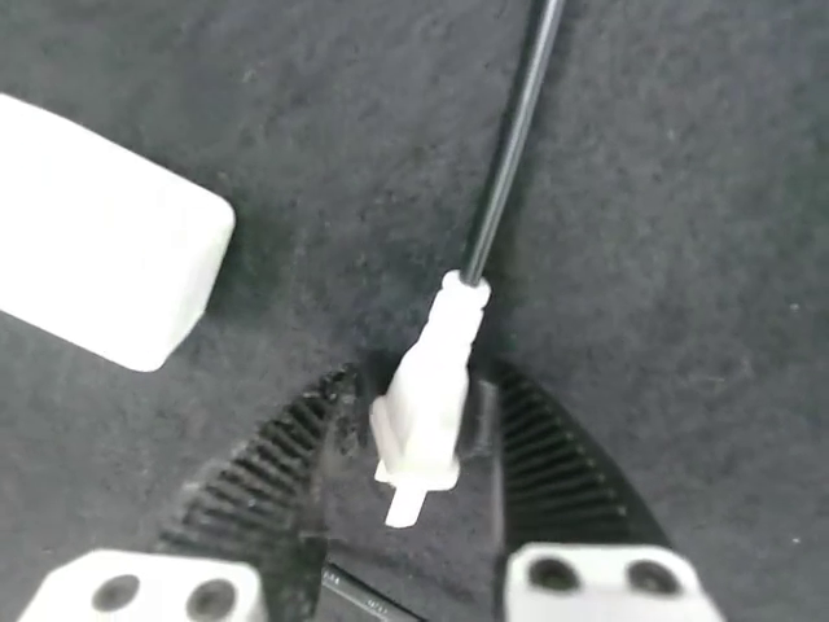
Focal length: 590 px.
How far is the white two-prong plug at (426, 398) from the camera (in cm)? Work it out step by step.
Actual size: about 1.6 cm
Edges: (386, 392), (463, 405)
Size in pixels = sqrt((463 - 386)^2 + (405 - 392)^2) = 78 px
Depth = focal length * actual size / size in pixels = 590 * 1.6 / 78 = 12.1 cm
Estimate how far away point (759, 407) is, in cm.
12.0
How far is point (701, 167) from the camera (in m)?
0.095
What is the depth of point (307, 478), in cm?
9.5
